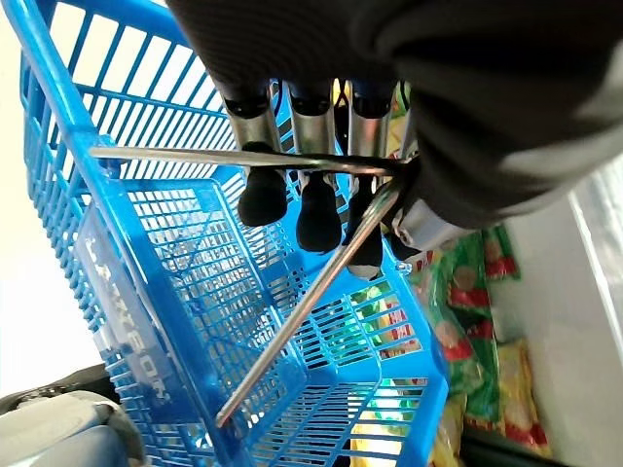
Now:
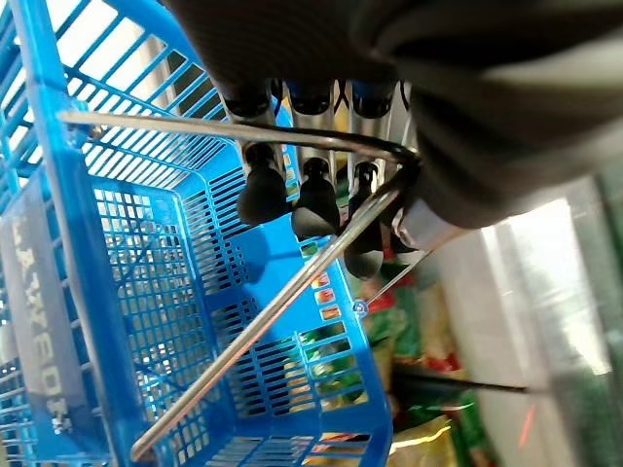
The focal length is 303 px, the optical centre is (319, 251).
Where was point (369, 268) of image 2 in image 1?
moved
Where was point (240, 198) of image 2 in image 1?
moved
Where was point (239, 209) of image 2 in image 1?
moved
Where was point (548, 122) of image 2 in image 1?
on the gripper
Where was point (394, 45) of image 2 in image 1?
on the gripper
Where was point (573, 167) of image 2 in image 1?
on the gripper
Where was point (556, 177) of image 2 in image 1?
on the gripper
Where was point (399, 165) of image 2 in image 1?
on the gripper
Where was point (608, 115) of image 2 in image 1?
on the gripper
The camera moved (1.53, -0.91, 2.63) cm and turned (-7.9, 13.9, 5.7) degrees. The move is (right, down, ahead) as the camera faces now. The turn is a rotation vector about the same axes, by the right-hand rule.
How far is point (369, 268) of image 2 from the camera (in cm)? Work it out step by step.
In image 1: it moved, so can't triangulate
Depth by eye ≈ 15.3 cm
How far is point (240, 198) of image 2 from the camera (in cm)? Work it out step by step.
In image 1: it moved, so can't triangulate
Depth by eye ≈ 12.0 cm
